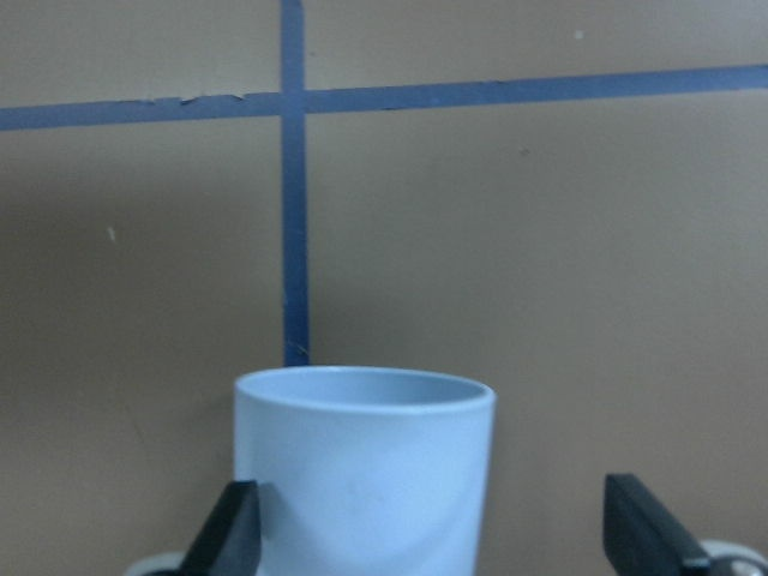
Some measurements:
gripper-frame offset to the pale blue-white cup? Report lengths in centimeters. left by 1.7, then up by 1.7, then back by 1.9
